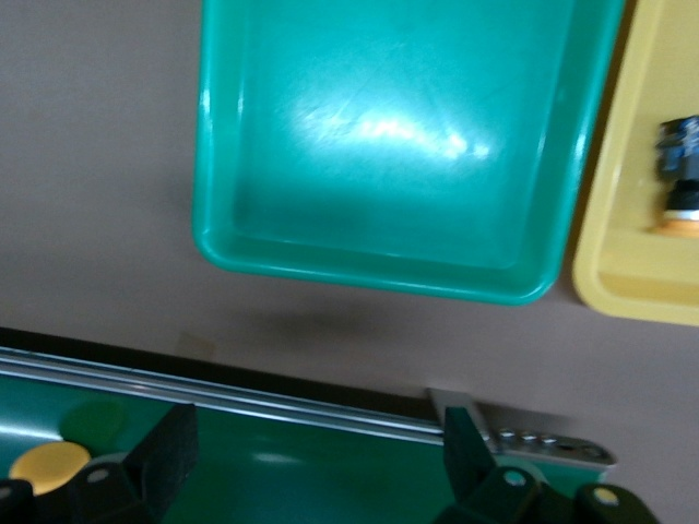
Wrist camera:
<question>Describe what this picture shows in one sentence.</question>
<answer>An empty teal-green tray and part of a yellow tray holding a small dark object sit on a greyish surface, with black gripper fingers, a metal-edged green area and a round yellow item along the bottom.</answer>
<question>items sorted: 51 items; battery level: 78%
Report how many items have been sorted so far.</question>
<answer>51 items</answer>
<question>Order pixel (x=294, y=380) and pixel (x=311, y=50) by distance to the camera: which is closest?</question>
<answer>pixel (x=311, y=50)</answer>
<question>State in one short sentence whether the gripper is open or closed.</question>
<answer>The gripper is open.</answer>
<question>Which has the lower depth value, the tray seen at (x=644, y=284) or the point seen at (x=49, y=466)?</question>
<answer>point seen at (x=49, y=466)</answer>
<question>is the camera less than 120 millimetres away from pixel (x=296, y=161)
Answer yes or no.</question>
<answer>no</answer>
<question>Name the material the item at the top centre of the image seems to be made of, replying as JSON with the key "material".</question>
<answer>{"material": "plastic"}</answer>
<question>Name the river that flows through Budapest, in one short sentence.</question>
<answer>The Danube flows through Budapest.</answer>
